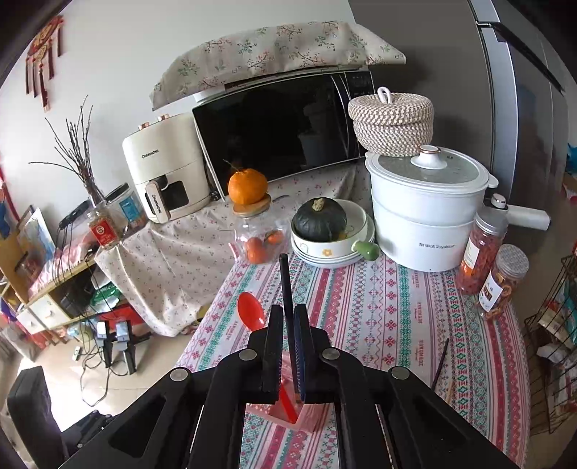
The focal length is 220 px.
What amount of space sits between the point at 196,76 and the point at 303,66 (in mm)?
231

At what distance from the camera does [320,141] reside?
521 millimetres

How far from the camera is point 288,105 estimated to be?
45.5 cm

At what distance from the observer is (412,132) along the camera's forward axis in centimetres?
30.3

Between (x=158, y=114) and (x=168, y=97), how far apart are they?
426 millimetres

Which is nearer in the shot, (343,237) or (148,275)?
(343,237)

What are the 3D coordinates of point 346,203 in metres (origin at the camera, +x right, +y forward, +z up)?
(0.122, 0.463, 0.067)

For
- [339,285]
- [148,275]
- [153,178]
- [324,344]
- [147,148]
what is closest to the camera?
[324,344]

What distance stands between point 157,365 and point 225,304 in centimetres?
56.8

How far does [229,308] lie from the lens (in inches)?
15.74

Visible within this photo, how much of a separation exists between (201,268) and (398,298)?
57.8 cm

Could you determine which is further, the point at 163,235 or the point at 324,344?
the point at 163,235

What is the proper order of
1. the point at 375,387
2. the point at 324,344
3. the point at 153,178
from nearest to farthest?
the point at 375,387
the point at 324,344
the point at 153,178

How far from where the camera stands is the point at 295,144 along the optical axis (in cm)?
51.5

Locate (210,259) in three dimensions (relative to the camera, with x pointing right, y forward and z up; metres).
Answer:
(-0.245, 0.673, -0.077)

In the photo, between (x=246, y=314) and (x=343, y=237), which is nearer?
(x=246, y=314)

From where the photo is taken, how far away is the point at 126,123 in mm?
617

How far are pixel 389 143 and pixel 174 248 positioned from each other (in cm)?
62.6

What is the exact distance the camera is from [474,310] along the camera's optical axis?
0.843 feet

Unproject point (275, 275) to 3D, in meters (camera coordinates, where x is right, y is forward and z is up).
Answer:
(-0.026, 0.444, -0.081)

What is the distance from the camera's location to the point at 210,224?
0.614 metres

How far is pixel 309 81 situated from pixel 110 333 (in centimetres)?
119.1

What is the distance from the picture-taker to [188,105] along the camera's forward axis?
0.656m
